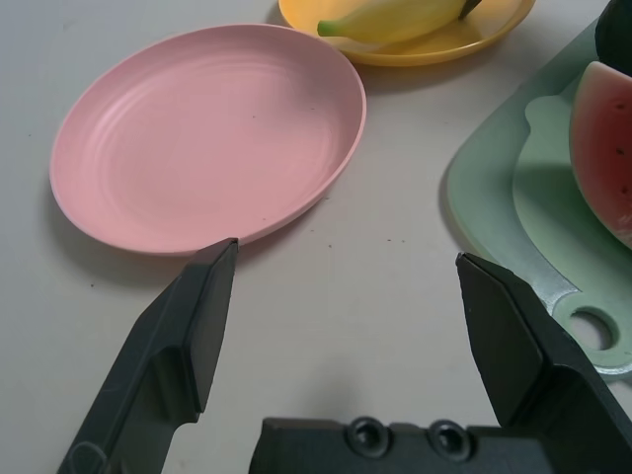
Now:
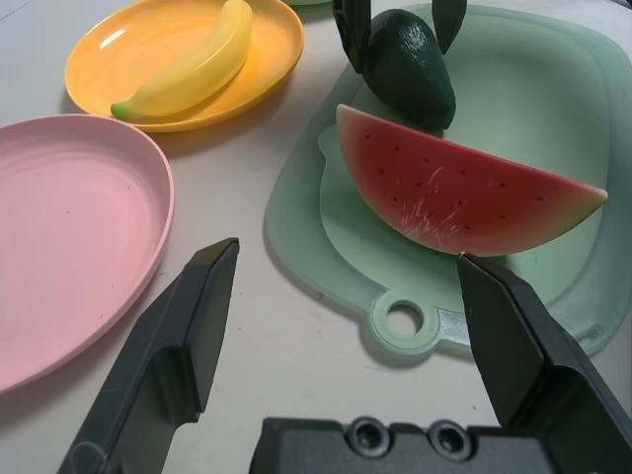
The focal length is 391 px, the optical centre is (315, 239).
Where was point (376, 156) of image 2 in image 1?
[623, 133]
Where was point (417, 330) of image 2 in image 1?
[603, 347]
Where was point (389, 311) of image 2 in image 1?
[573, 314]
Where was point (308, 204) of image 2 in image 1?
[500, 173]
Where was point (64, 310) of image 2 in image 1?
[236, 207]
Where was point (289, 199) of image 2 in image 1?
[479, 163]
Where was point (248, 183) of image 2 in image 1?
[436, 135]
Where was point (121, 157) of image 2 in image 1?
[316, 79]
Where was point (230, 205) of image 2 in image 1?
[412, 153]
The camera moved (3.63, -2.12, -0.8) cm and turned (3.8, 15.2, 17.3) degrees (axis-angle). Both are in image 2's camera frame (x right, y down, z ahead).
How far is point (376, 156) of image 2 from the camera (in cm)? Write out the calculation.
Match in image 1: (623, 133)
Lens distortion: small
With the camera's turn undone = (623, 133) rotated by (-3.8, -15.2, -17.3) degrees = (446, 114)
Parallax in x = 446 − 376 = 70 px
Pixels from centre = 446 − 315 = 131 px
Depth = (focal length × move right − pixels from centre × move ahead) ÷ parallax = (391 × 3.63 − 131 × (-0.8)) ÷ 70 = (1419.33 − (-104.8)) ÷ 70 = 1524.13 ÷ 70 = 21.8 cm
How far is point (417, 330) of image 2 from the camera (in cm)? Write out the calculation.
Match in image 1: (603, 347)
Lens distortion: small
With the camera's turn undone = (603, 347) rotated by (-3.8, -15.2, -17.3) degrees = (489, 292)
Parallax in x = 489 − 417 = 72 px
Pixels from centre = 489 − 315 = 174 px
Depth = (focal length × move right − pixels from centre × move ahead) ÷ parallax = (391 × 3.63 − 174 × (-0.8)) ÷ 72 = (1419.33 − (-139.2)) ÷ 72 = 1558.53 ÷ 72 = 21.6 cm
